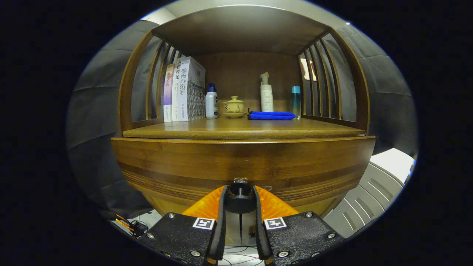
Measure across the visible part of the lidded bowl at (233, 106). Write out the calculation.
Real size: about 7.1 cm
Opposite edges: (223, 107), (245, 107)
Size in the image = 245 - 223 = 22 px
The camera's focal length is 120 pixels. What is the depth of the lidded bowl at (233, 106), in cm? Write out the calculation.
Distance = focal length * real size / size in the image = 120 * 7.1 / 22 = 38.7 cm
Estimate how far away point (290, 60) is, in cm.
42.2
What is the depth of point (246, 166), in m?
0.154
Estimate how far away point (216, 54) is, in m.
0.428
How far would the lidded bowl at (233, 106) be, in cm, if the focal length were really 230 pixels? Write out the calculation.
Distance = focal length * real size / size in the image = 230 * 7.1 / 22 = 74.2 cm
